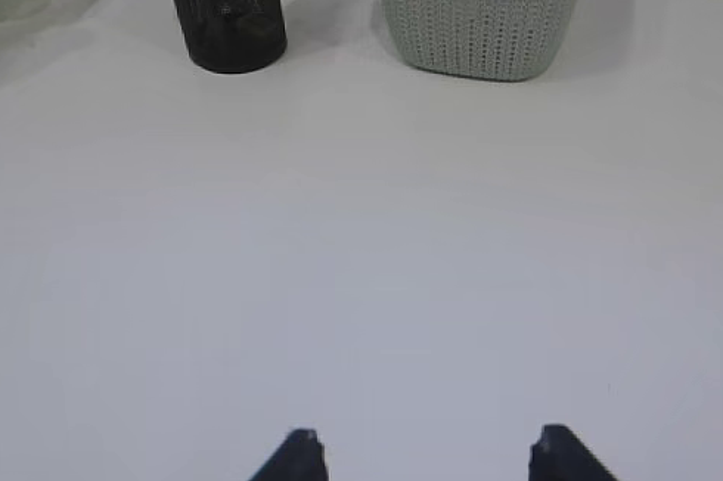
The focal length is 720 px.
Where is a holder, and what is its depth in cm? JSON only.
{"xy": [229, 16], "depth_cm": 55.1}
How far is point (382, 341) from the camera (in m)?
0.41
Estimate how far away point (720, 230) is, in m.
0.46
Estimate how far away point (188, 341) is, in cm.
40.8
